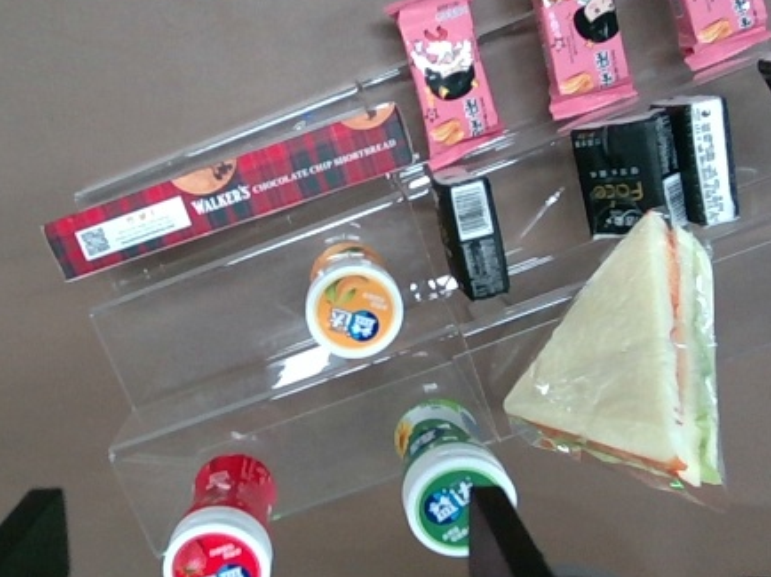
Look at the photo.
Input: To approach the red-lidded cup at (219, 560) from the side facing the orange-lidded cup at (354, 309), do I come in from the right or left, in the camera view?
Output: right
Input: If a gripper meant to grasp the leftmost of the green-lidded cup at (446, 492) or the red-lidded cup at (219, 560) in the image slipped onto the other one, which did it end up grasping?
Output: the green-lidded cup
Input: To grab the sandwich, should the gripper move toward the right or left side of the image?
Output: right
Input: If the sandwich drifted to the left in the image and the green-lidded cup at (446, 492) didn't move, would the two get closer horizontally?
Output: yes
